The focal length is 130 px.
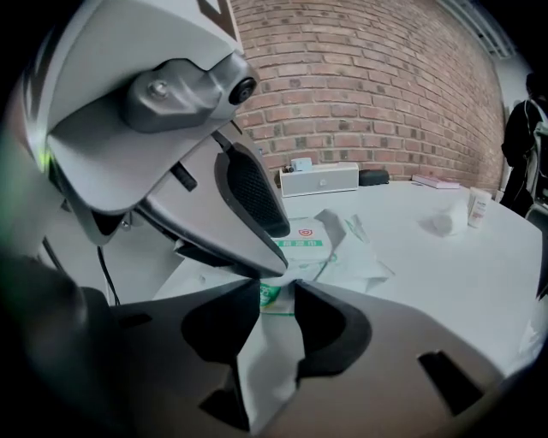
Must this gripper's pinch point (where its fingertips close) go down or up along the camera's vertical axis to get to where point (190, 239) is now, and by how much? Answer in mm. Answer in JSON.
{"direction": "up", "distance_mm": 44}

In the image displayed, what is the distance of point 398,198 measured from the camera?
0.284 metres

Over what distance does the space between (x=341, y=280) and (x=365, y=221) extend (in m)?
0.170

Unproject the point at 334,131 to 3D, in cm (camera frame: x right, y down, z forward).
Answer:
(21.0, -32.7, 41.1)

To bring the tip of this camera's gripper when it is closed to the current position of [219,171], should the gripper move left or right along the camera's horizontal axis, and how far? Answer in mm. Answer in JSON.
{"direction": "left", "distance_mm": 26}

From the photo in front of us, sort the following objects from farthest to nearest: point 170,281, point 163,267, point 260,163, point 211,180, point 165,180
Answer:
1. point 163,267
2. point 170,281
3. point 260,163
4. point 211,180
5. point 165,180

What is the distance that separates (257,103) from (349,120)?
1.153ft

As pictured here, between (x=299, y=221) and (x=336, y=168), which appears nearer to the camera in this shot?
(x=299, y=221)

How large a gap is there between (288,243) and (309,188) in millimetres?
276

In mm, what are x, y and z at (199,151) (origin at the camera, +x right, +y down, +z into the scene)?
(-41, -35, 57)

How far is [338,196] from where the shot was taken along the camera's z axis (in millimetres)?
342

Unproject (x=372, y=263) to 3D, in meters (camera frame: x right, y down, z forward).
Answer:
(0.080, 0.039, 0.092)

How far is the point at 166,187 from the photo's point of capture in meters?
0.039

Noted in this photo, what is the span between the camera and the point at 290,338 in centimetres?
7.8

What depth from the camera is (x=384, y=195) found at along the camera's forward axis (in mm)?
311

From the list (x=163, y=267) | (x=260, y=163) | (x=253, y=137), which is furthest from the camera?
(x=253, y=137)

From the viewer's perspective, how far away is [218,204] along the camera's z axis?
2.45 inches

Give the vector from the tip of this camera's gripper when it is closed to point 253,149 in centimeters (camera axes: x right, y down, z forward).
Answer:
(-1.6, -11.7, 0.3)

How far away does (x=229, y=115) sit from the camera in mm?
76

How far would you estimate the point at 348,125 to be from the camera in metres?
0.395

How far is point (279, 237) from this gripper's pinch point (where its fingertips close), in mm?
46

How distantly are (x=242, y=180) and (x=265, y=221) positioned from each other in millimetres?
47

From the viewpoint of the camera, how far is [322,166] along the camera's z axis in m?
0.470

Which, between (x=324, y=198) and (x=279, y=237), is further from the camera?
(x=324, y=198)

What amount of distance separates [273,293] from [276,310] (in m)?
0.016

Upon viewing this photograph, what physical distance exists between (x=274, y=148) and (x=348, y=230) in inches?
17.40

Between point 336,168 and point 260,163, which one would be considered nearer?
point 260,163
